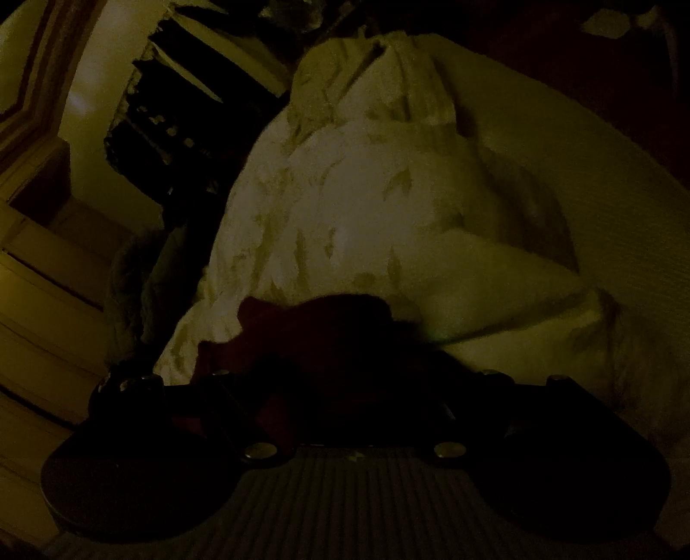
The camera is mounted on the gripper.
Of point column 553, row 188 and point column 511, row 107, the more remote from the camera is point column 511, row 107.
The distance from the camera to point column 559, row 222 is 198 millimetres.
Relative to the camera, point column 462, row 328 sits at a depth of 143 millimetres.
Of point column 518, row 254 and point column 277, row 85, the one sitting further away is point column 277, row 85.
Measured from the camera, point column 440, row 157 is 200 millimetres away.
